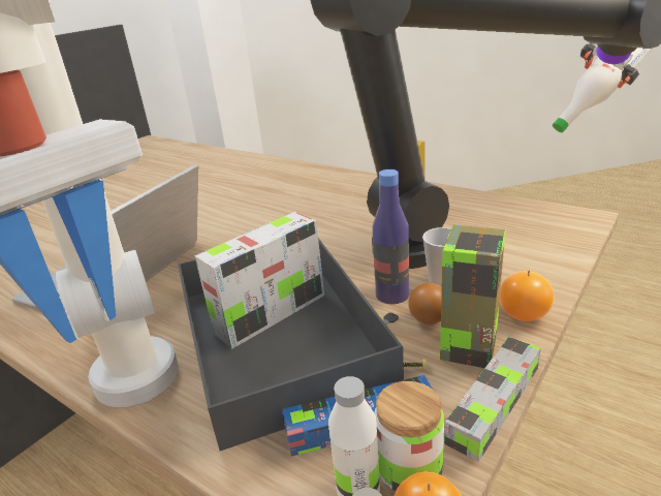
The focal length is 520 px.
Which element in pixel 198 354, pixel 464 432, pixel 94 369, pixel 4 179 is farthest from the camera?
pixel 94 369

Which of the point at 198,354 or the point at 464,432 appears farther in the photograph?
the point at 198,354

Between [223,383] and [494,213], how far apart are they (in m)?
0.723

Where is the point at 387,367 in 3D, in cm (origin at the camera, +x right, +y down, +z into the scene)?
(7.7, 16.0, 69.5)

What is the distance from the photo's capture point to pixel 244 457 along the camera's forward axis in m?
0.645

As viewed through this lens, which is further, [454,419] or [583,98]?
[583,98]

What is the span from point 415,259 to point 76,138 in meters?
0.717

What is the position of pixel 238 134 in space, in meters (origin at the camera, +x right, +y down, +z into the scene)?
(-0.383, -0.468, 2.145)

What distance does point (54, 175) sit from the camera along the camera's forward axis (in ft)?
1.131

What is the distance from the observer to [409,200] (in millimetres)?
925

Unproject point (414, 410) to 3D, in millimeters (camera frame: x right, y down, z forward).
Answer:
(89, 172, 548)

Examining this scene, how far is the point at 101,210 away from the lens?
1.272ft

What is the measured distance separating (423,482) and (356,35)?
2.036 feet

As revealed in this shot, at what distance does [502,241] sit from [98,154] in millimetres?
507

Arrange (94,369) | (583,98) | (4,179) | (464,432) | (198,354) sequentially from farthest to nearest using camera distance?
(583,98) → (94,369) → (198,354) → (464,432) → (4,179)

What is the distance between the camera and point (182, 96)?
2.771 meters

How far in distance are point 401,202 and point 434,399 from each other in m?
0.453

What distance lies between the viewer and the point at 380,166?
3.041 feet

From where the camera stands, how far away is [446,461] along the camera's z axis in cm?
61.5

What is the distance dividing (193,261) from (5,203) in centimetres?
62.0

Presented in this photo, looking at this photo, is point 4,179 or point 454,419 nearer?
point 4,179

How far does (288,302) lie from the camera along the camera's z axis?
2.881 ft

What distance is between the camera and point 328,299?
3.034ft
